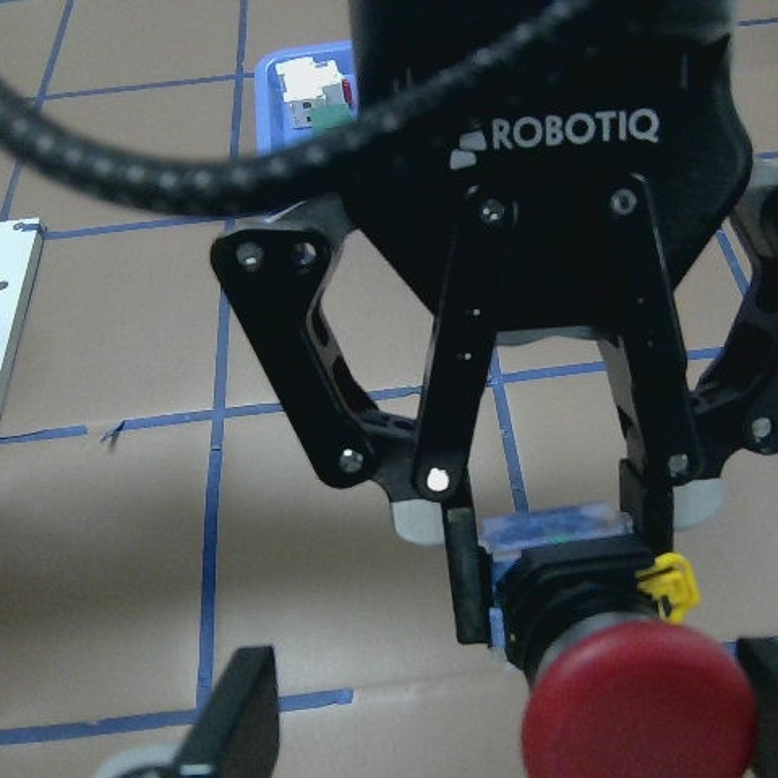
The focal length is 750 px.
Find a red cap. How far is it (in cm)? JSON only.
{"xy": [645, 697], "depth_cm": 14.5}
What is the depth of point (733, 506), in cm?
56.8
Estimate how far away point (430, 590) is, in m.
0.539
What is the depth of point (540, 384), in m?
0.634
